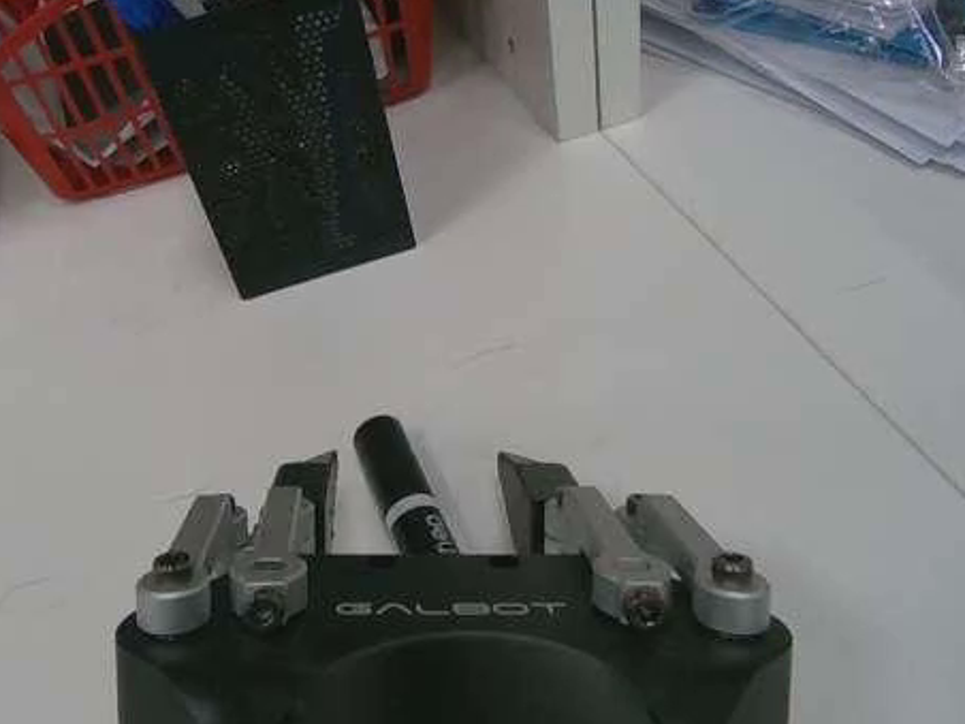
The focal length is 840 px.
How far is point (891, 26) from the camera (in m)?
0.32
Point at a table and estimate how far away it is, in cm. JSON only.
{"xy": [733, 411], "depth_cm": 23.9}
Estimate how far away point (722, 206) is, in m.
0.31
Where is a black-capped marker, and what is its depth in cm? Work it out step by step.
Location: (400, 492)
Opposite edges: (376, 504), (425, 480)
Apparent size = √((425 - 376)² + (504 - 480)²) = 55 px
Physical size ≈ 1.5 cm
Distance from the camera = focal length · physical size / apparent size = 840 · 1.5 / 55 = 22.9 cm
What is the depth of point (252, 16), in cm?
25.7
